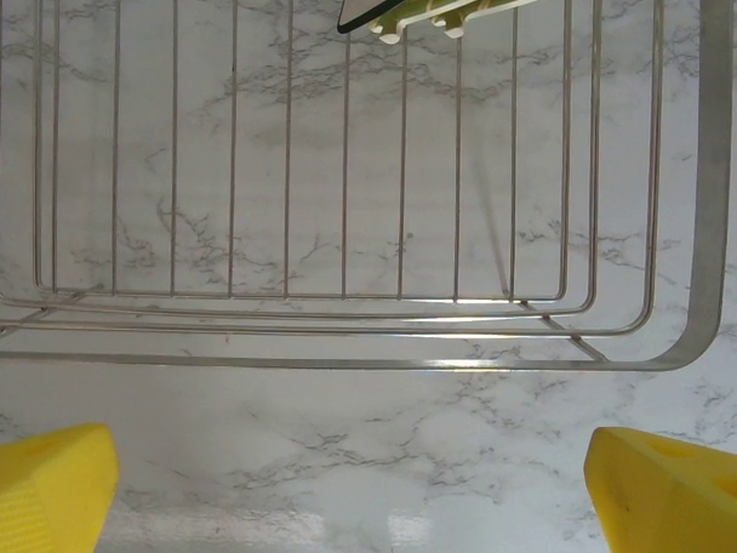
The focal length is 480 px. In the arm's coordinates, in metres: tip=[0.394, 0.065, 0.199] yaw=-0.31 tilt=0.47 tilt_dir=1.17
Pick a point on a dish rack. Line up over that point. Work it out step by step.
Dish rack: pixel (329, 200)
Spot straight below the gripper: (338, 339)
Gap right in the picture ≈ -0.006 m
Gap up in the picture ≈ 0.080 m
Picture right, in the arm's axes = (cos(yaw), sin(yaw)) = (cos(-0.31), sin(-0.31)) = (0.952, -0.305)
Picture up, in the arm's axes = (-sin(yaw), cos(yaw)) = (0.305, 0.952)
Move = gap right × picture right + gap up × picture up = -0.006 × (0.952, -0.305) + 0.080 × (0.305, 0.952) = (0.019, 0.078) m
Target = tip + move = (0.394, 0.065) + (0.019, 0.078) = (0.413, 0.143) m
Length of the move = √(0.019² + 0.078²) = 0.080 m
Lined up before the move (within 0.02 m)? 0.080 ≥ 0.02, so no
